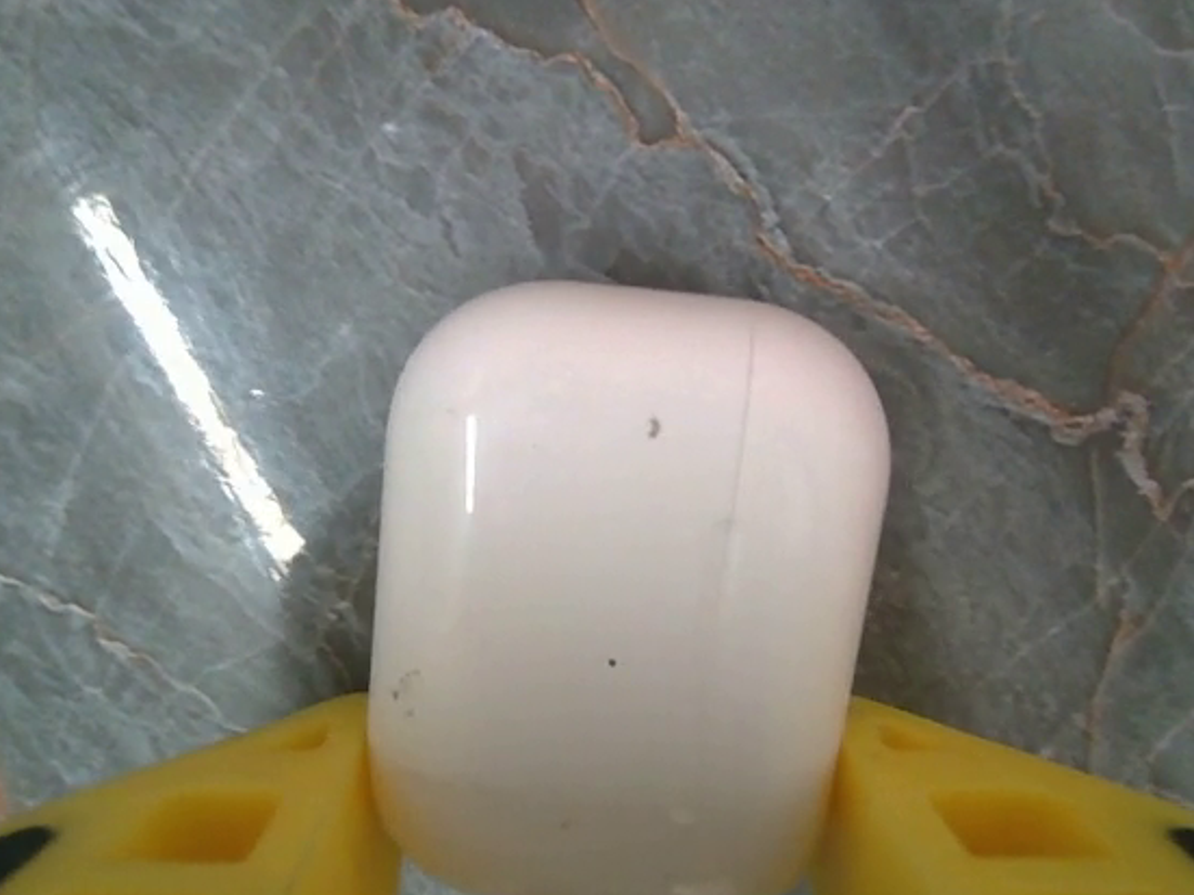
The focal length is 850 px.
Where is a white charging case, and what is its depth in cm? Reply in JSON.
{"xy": [636, 480], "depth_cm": 7.0}
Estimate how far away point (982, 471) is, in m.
0.088
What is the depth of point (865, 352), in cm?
8.6
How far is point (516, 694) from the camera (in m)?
0.072
